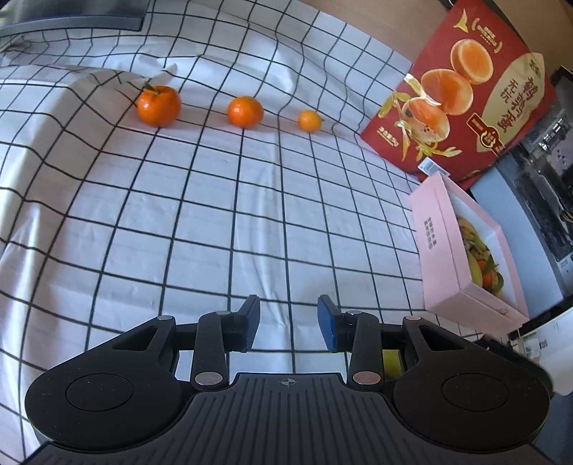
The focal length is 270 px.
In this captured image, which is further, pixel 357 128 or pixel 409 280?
pixel 357 128

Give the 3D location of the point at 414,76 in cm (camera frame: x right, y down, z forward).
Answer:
(19.3, -24.3, 31.9)

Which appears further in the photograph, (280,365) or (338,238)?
(338,238)

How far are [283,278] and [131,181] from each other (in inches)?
5.98

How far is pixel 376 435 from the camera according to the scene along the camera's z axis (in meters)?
0.042

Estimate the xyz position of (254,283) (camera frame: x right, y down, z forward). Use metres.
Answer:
(-0.024, 0.035, 0.198)

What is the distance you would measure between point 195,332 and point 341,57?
43.6cm

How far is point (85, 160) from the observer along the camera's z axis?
0.182m

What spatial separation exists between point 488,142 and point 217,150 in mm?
428

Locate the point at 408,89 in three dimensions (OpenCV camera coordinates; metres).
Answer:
(0.186, -0.226, 0.335)

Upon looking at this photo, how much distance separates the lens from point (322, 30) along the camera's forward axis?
316 millimetres

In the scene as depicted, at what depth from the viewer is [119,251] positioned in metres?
0.164

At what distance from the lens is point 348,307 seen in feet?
0.730

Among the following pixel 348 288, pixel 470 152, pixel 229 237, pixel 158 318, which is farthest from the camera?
pixel 470 152

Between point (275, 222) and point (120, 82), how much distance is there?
246 millimetres

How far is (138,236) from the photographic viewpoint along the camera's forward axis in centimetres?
17.7

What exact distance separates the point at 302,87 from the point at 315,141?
8.2 centimetres

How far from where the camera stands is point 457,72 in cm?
27.8

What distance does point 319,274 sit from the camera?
229mm

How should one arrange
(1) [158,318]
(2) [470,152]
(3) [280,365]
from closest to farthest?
(1) [158,318]
(3) [280,365]
(2) [470,152]

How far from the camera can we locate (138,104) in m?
0.216

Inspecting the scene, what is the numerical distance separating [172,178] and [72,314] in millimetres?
142
